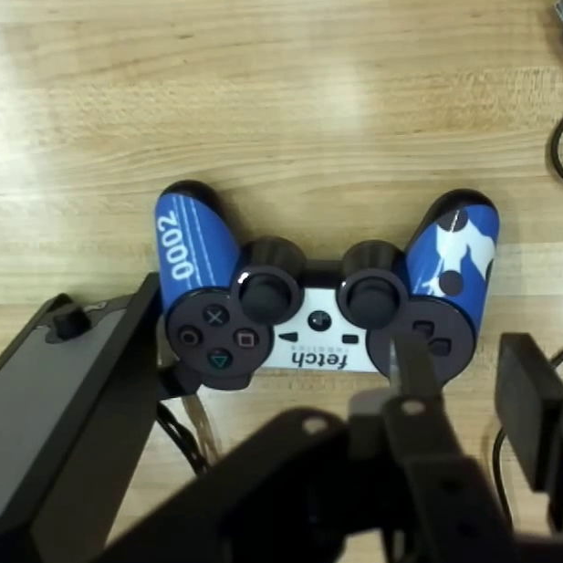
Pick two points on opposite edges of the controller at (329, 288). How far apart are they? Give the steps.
Physical size ≈ 14.1 cm
Endpoints: (160, 283), (487, 293)
Size in pixels = √((487 − 160)² + (293 − 283)²) = 327 px
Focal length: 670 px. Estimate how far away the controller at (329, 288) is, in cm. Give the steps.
Distance = focal length × physical size ÷ size in pixels = 670 × 14.1 ÷ 327 = 28.9 cm
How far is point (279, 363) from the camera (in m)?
0.302
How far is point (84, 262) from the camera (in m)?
0.333
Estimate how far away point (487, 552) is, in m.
0.082
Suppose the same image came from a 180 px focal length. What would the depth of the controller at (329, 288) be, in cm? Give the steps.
Distance = focal length × physical size ÷ size in pixels = 180 × 14.1 ÷ 327 = 7.8 cm
